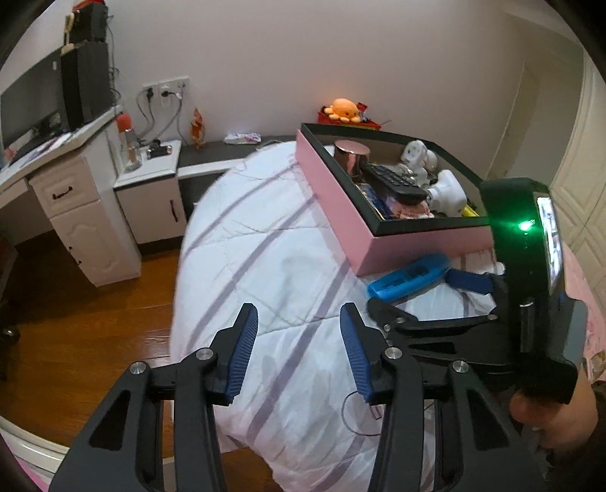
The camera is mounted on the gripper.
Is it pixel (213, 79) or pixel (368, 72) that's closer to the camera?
I'd say pixel (213, 79).
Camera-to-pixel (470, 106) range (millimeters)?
1470 mm, roughly.
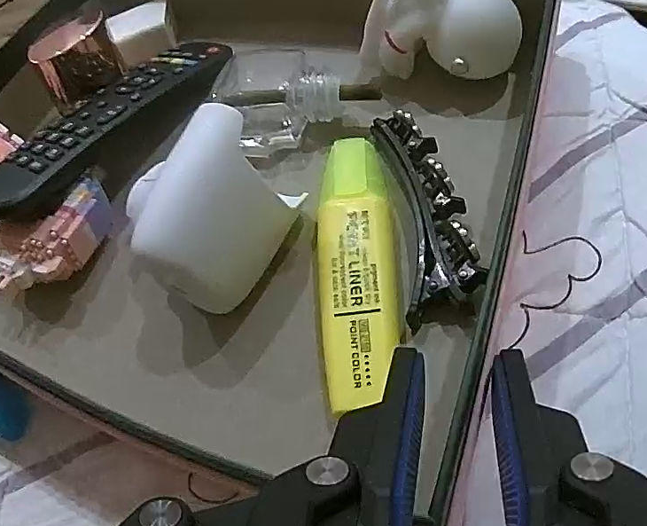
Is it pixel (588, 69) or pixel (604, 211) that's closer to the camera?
I'd say pixel (604, 211).
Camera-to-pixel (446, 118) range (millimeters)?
225 mm, roughly.
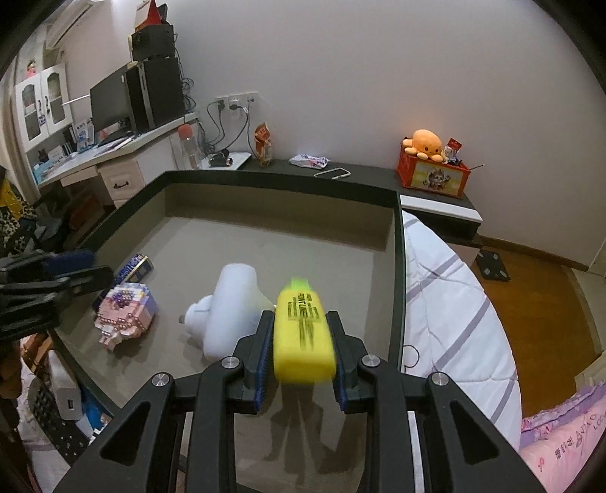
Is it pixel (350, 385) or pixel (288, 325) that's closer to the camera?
I'd say pixel (350, 385).
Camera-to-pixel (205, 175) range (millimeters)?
243 mm, roughly.
